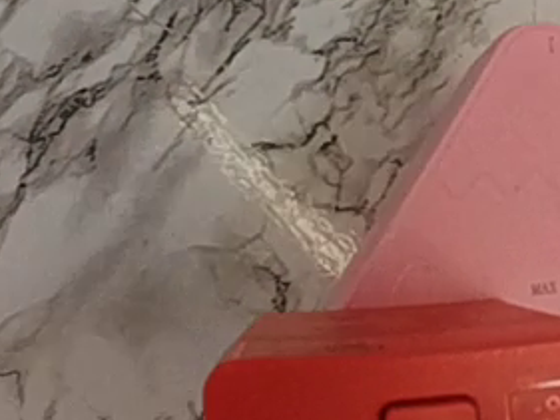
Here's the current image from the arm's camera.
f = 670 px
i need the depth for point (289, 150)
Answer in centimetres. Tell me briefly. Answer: From the lens, point (289, 150) is about 23 centimetres away.
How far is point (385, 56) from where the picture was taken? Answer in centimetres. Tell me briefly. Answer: The distance from the camera to point (385, 56) is 23 centimetres.
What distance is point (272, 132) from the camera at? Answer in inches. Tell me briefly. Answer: In this image, the depth of point (272, 132) is roughly 9 inches.
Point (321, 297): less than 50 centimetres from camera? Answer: Yes
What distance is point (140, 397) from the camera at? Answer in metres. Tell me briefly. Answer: Seen from the camera, point (140, 397) lies at a depth of 0.22 metres.
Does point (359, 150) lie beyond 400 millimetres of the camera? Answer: No
